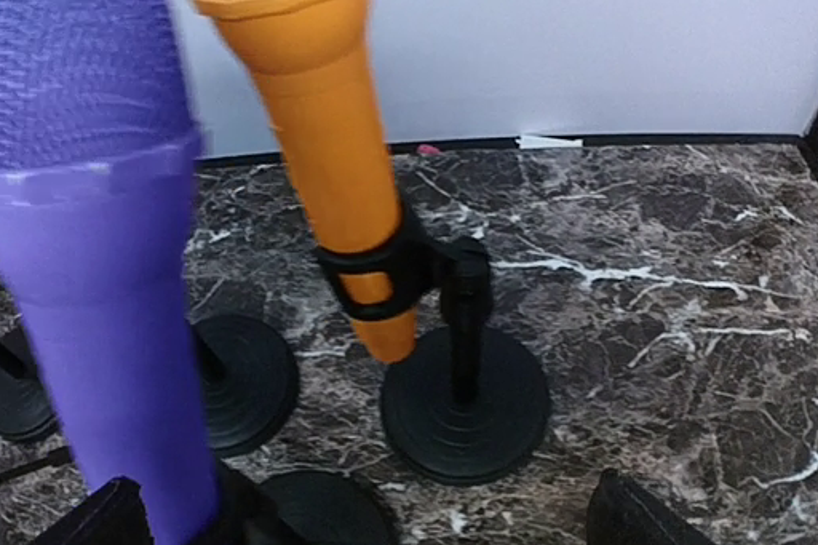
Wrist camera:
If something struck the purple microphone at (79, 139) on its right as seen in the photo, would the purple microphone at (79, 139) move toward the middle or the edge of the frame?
the edge

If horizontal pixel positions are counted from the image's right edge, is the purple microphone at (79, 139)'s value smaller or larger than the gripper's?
larger

